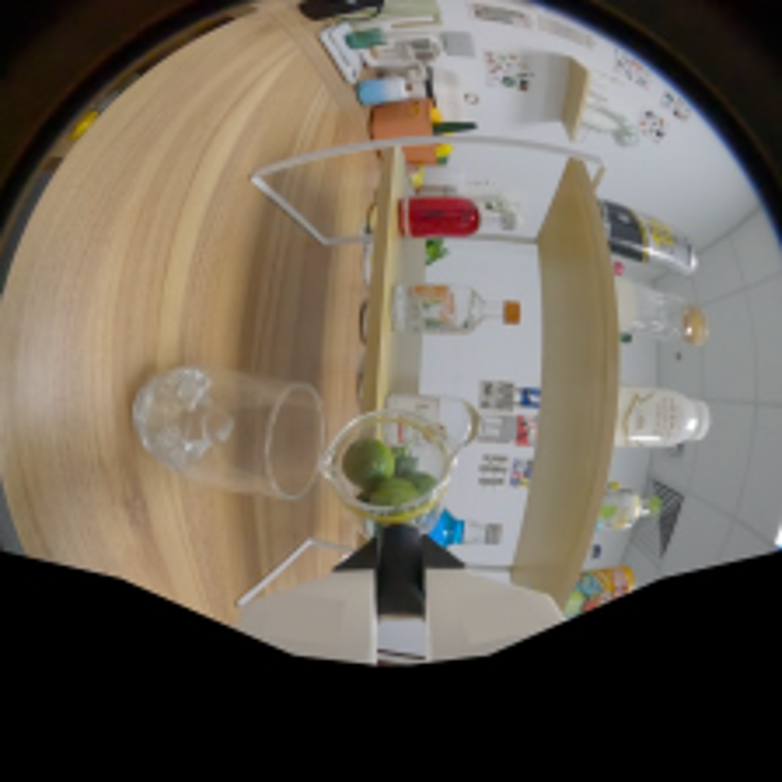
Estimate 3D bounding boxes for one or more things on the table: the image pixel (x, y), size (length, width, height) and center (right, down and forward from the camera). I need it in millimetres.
- clear glass cup: [225, 427]; [64, 63, 135]; [-114, 21, 165] mm

